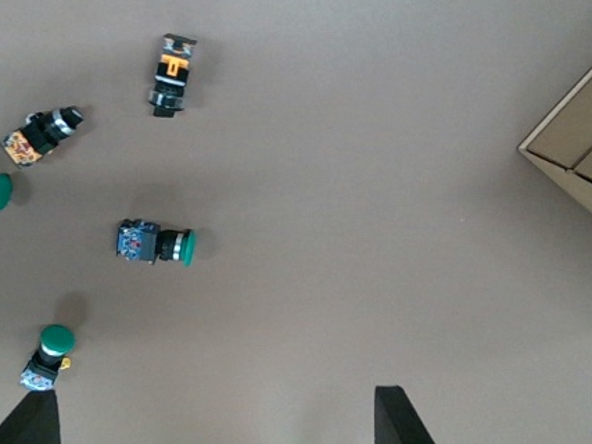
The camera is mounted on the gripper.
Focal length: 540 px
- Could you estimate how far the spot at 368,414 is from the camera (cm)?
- 68.5 cm.
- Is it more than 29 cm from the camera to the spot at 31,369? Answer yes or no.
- Yes.
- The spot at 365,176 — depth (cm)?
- 56.6 cm.
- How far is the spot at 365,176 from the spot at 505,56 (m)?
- 0.178 m.
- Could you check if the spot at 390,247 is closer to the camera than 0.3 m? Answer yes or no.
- No.
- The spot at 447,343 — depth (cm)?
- 65.4 cm.
